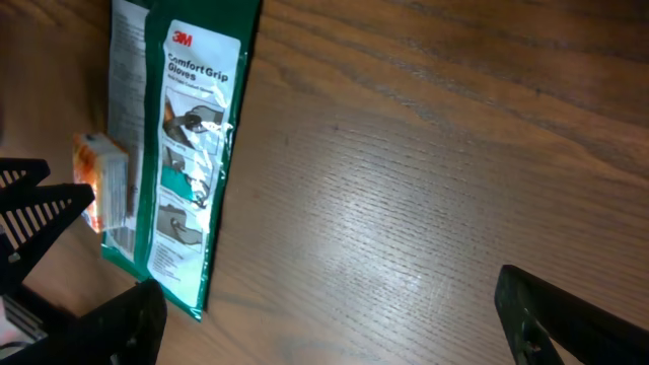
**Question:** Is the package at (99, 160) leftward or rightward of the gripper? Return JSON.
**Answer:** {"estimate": "left"}

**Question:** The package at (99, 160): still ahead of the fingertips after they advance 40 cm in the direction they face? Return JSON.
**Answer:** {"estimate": false}

